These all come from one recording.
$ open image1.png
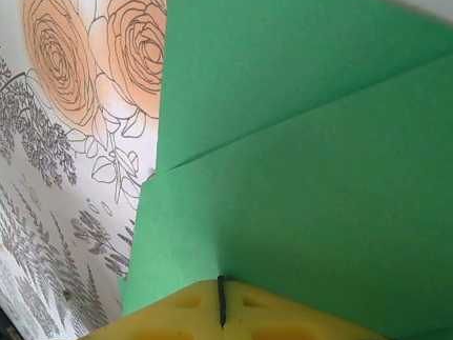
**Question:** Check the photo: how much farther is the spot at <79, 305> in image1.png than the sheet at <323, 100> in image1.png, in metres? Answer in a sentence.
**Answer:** Compared with the sheet at <323, 100> in image1.png, the spot at <79, 305> in image1.png is farther from the lens by 0.142 m.

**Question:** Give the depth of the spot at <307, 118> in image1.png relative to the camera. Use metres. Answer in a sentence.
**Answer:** From where the picture was taken, the spot at <307, 118> in image1.png is about 0.062 m away.

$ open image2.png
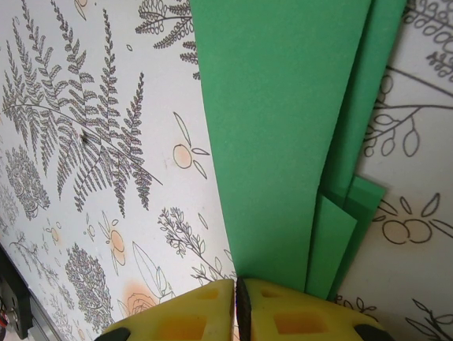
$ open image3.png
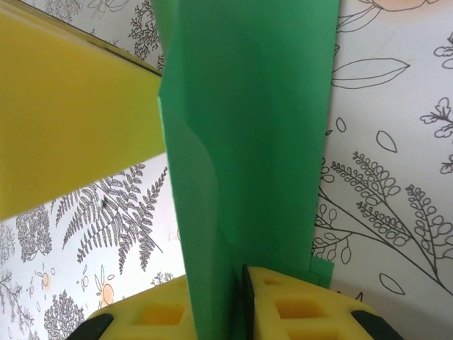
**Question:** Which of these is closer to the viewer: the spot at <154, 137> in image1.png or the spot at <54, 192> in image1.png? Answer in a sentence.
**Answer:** Out of the spot at <154, 137> in image1.png and the spot at <54, 192> in image1.png, closest to the camera is the spot at <154, 137> in image1.png.

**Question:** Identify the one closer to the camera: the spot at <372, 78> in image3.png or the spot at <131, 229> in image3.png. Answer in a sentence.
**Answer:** The nearer to the camera, of the spot at <372, 78> in image3.png and the spot at <131, 229> in image3.png, is the spot at <372, 78> in image3.png.

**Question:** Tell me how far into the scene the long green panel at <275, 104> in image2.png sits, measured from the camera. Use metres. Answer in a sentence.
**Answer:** From the lens, the long green panel at <275, 104> in image2.png is about 0.072 m away.

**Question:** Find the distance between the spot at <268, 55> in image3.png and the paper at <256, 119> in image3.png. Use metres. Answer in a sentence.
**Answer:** The direct distance between the spot at <268, 55> in image3.png and the paper at <256, 119> in image3.png works out to 0.020 m.

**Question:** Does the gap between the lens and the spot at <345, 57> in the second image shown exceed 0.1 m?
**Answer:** No.

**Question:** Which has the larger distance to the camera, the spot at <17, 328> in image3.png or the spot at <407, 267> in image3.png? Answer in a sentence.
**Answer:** Between the spot at <17, 328> in image3.png and the spot at <407, 267> in image3.png, the object deeper in the scene is the spot at <17, 328> in image3.png.

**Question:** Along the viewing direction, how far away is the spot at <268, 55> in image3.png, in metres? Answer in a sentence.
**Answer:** The camera sees the spot at <268, 55> in image3.png at a depth of 0.088 m.

